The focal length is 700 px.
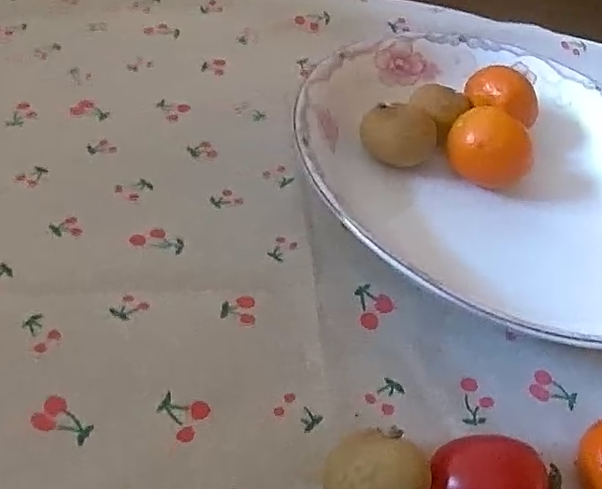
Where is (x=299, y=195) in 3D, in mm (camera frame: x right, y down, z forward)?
(-1, -19, 275)

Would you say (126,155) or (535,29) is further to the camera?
(535,29)

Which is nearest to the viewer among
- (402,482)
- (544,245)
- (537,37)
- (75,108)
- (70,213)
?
(402,482)

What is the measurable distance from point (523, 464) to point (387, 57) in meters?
0.197

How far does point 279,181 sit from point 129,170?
59mm

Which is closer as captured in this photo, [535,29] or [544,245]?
[544,245]

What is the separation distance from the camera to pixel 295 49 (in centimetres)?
35.7

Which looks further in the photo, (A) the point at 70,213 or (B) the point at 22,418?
(A) the point at 70,213

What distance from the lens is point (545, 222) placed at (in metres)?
0.281

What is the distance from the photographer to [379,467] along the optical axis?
0.173 meters

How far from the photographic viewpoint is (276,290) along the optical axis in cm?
23.9

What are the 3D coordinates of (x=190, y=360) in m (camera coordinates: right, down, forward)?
(-0.034, 0.035, 0.213)

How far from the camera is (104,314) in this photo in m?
0.219

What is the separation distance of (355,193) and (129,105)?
0.113m

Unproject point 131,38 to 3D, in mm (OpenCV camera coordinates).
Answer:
(-86, -108, 343)

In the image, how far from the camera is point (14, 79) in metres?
0.306

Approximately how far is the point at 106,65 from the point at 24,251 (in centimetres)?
12.7

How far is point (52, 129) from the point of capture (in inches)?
11.15

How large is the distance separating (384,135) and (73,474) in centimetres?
17.0

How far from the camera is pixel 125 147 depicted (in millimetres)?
281

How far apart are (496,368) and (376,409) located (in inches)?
1.90

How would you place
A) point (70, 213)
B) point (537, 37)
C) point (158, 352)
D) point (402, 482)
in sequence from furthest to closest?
point (537, 37), point (70, 213), point (158, 352), point (402, 482)

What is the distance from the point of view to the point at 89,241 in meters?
0.240
